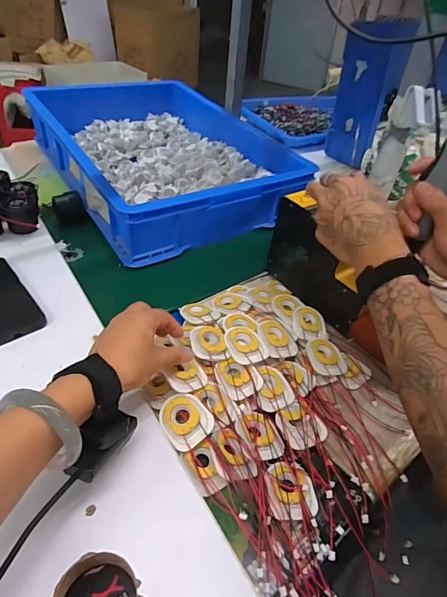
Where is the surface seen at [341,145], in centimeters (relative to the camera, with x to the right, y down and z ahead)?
(29.9, -38.9, 100.8)

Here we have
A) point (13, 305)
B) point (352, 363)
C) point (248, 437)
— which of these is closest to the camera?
point (248, 437)

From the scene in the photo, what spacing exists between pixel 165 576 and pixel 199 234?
1.775 ft

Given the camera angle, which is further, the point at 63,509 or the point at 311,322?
the point at 311,322

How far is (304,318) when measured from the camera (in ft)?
1.875

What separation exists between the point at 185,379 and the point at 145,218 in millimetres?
295

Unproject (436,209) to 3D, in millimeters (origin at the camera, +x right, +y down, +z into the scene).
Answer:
(240, -100, 448)

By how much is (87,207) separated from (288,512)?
2.094 feet

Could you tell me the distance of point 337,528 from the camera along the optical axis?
1.231ft

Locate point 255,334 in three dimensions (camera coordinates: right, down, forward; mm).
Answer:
(41, 46, 510)

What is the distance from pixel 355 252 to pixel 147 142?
749 millimetres

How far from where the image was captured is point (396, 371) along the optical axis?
37.3cm

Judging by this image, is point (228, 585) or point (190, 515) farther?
point (190, 515)

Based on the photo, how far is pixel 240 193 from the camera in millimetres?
695

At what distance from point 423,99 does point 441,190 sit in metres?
0.257

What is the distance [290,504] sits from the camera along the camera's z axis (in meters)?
0.381

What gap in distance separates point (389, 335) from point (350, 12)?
90.17 inches

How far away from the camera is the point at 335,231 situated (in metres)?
0.459

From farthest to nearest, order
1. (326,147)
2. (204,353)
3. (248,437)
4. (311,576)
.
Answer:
(326,147), (204,353), (248,437), (311,576)

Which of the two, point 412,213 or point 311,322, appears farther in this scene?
point 311,322

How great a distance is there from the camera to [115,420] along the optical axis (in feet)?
1.135

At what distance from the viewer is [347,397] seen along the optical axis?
48.5cm

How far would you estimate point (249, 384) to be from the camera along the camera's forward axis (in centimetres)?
46.5
